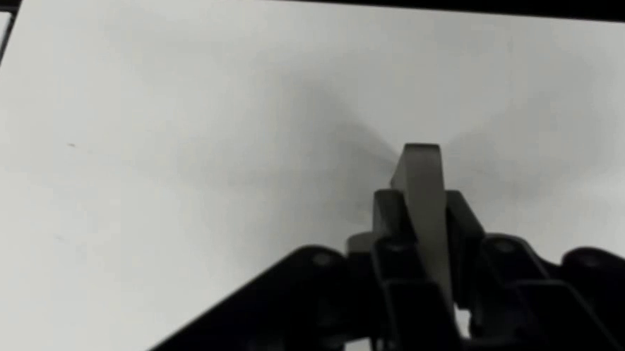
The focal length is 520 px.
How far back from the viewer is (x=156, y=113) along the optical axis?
0.709ft

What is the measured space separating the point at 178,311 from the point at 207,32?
0.391 ft

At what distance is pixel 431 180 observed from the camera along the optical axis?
0.158 m

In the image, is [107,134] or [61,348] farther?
[107,134]

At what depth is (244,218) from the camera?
7.86 inches

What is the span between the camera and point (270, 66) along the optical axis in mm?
222

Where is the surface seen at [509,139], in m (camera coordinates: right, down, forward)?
(0.080, -0.015, 0.208)

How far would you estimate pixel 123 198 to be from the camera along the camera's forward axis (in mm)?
204

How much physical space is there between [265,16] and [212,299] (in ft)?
0.405

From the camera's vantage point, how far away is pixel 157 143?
212mm

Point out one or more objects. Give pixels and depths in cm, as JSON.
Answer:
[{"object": "grey handle", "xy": [424, 164], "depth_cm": 16.2}]

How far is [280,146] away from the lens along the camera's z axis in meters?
0.210

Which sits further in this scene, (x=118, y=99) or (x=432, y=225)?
(x=118, y=99)

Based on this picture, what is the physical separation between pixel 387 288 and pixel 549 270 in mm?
47

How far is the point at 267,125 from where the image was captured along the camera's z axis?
0.213 meters

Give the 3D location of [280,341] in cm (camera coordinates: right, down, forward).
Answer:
(-0.6, 3.3, 10.3)

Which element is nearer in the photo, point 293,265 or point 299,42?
point 293,265

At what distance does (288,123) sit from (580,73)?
125mm
